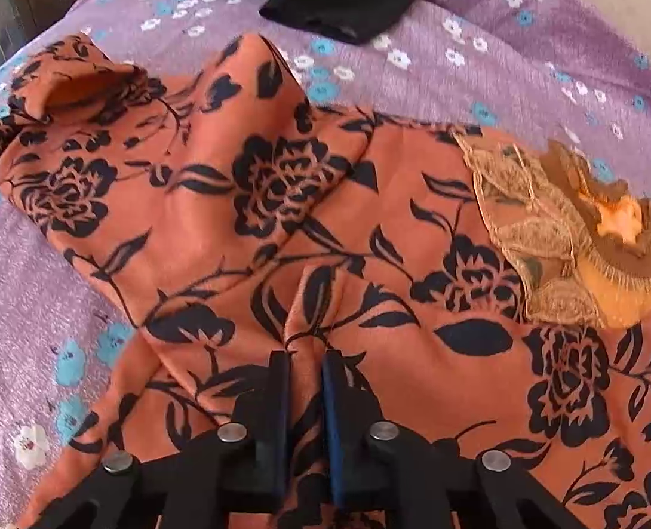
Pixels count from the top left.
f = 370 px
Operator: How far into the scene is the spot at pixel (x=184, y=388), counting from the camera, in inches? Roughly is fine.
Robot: 5 in.
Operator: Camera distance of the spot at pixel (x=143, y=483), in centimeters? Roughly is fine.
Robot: 6 cm.
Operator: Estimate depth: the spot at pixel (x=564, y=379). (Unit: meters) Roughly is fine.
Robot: 0.14 m.
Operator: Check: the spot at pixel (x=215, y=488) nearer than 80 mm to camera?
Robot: Yes.
